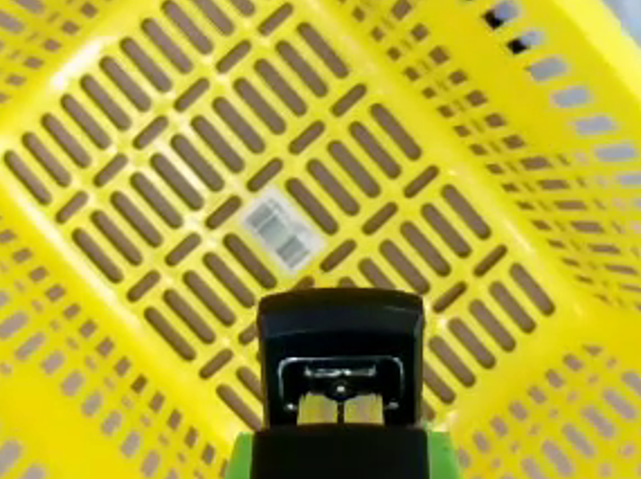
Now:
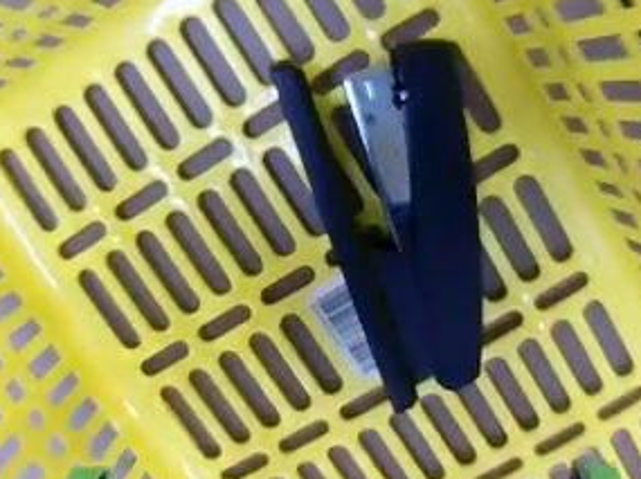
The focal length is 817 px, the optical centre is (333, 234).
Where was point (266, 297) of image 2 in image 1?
[210, 224]
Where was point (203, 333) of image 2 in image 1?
[168, 261]
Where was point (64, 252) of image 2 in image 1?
[59, 219]
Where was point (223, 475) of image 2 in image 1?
[200, 373]
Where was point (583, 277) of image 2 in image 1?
[435, 168]
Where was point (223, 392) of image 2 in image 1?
[190, 304]
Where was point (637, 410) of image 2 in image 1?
[503, 264]
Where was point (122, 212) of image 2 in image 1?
[98, 181]
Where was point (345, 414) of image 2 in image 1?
hidden
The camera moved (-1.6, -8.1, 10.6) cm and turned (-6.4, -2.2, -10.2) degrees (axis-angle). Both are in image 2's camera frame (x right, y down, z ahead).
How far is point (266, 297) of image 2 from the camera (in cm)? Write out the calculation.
In image 1: (210, 224)
Lens distortion: small
Corrected for the turn = (210, 224) rotated by (6.4, 2.2, 10.2) degrees = (253, 114)
Shift in y = 114 - 297 = -183 px
Pixels from centre = 114 - 234 = -120 px
Depth = (focal length * move down - pixels from centre * move ahead) / shift = (817 * (-8.1) - (-120) * 10.6) / (-183) = (-6617.7 - (-1272)) / (-183) = -5345.7 / (-183) = 29.2 cm
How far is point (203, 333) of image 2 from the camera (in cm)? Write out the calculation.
In image 1: (168, 261)
Lens distortion: small
Corrected for the turn = (168, 261) rotated by (6.4, 2.2, 10.2) degrees = (206, 143)
Shift in y = 143 - 333 = -190 px
Pixels from centre = 143 - 234 = -91 px
Depth = (focal length * move down - pixels from centre * move ahead) / shift = (817 * (-8.1) - (-91) * 10.6) / (-190) = (-6617.7 - (-964.6)) / (-190) = -5653.1 / (-190) = 29.8 cm
